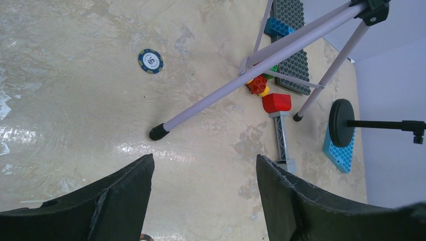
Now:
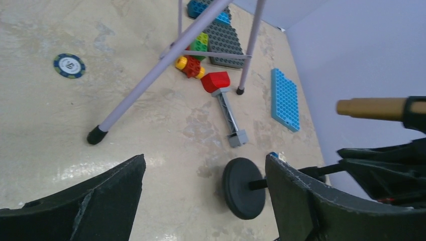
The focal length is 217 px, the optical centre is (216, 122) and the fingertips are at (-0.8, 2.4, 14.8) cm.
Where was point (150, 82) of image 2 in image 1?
[224, 94]
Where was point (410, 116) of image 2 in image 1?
out of view
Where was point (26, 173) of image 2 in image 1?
[94, 153]
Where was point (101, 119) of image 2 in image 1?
[165, 117]
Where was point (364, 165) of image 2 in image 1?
out of view
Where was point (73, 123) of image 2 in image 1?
[141, 116]
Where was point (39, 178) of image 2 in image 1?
[102, 160]
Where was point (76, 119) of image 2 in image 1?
[144, 112]
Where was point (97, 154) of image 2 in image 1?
[154, 150]
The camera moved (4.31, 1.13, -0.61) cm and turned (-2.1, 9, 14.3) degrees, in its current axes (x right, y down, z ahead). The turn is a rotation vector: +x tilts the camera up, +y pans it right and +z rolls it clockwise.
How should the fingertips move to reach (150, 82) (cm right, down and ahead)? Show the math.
Match in image 1: (224, 94)
Lens distortion: small
With the camera's turn undone = (224, 94) rotated by (2.1, -9, -14.3) degrees = (182, 89)
Shift in x = 182 − 150 = 32 px
Pixels from centre = 182 − 216 = -34 px
Depth = (focal length × move right − pixels from centre × move ahead) / shift = (217 × 4.31 − (-34) × (-0.61)) / 32 = (935.27 − 20.74) / 32 = 914.53 / 32 = 28.6 cm
Right of the camera = (x − centre x) × depth / focal length = (150 − 216) × 28.6 / 217 = -8.7 cm
Down from the camera = (y − centre y) × depth / focal length = (82 − 122) × 28.6 / 217 = -5.3 cm
Offset = (right, down, depth) − fingertips = (-8.7, -5.3, 28.6) − (-0.8, 2.4, 14.8) = (-7.9, -7.7, 13.8) cm
Is that point where the fingertips would close? no
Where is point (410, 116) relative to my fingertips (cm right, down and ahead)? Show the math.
Match in image 1: out of view, so can't triangulate
Depth ≈ 25.7 cm
Right of the camera ≈ 23.4 cm
Down from the camera ≈ -0.7 cm
Offset = (right, down, depth) − fingertips = (23.4, -0.7, 25.7) − (-0.8, 2.4, 14.8) = (24.2, -3.1, 10.9) cm
Is that point where the fingertips would close? no
